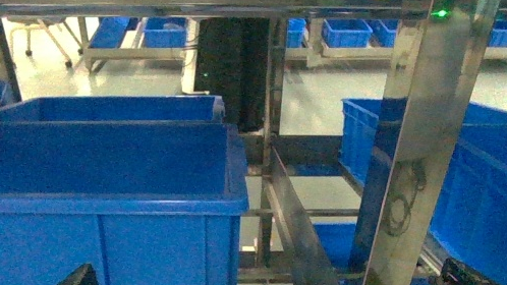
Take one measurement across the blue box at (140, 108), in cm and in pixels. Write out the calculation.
Physical size ≈ 47.3 cm
Endpoints: (1, 108), (223, 109)
Apparent size = √((223 - 1)² + (109 - 108)²) = 222 px
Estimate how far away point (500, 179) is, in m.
0.476
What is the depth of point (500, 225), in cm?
48.3
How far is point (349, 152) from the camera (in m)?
1.005
